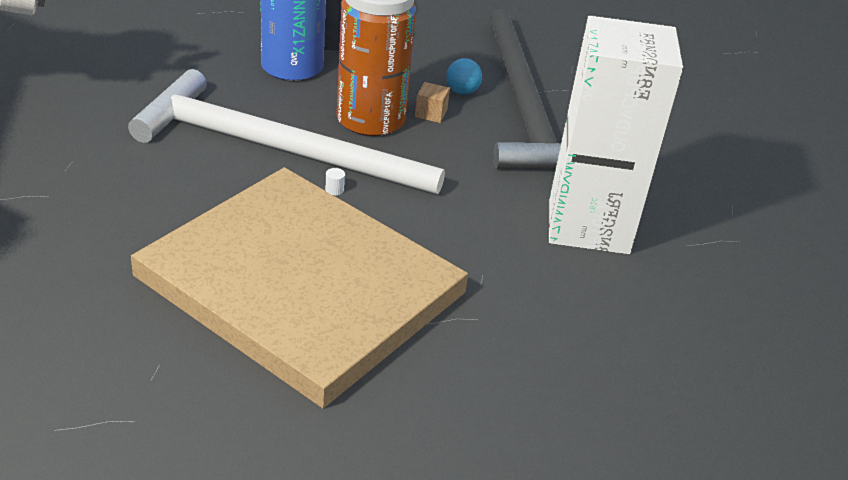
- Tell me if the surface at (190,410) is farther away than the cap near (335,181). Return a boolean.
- false
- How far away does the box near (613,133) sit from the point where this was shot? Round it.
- 0.88 m
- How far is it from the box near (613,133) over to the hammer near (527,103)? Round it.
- 0.24 m
